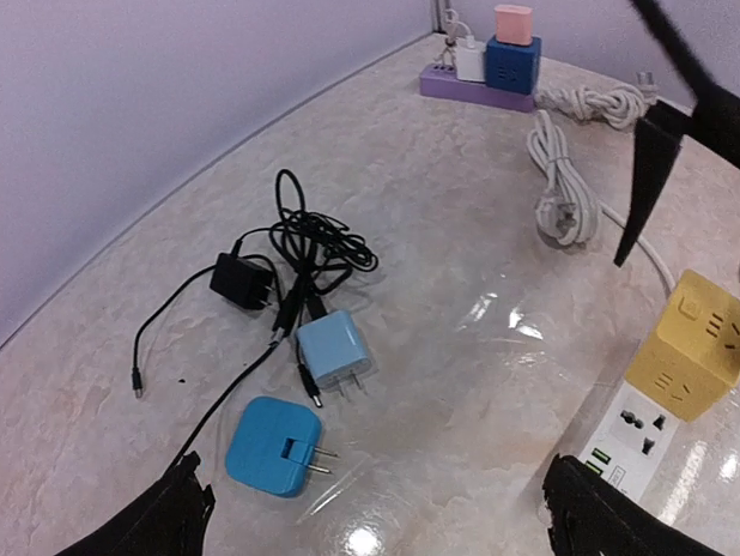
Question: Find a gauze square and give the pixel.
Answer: not visible

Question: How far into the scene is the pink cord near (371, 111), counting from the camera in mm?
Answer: not in frame

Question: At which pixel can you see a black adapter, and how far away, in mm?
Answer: (240, 282), 343 millimeters

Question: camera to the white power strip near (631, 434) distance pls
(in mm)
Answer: 211

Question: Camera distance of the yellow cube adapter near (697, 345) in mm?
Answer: 178

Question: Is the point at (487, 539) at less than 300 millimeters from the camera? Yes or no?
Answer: yes

